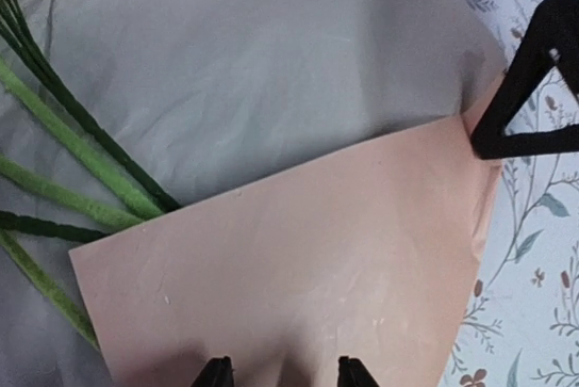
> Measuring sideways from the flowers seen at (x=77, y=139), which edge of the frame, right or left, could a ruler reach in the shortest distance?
left
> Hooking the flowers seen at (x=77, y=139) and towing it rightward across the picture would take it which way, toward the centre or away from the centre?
toward the centre
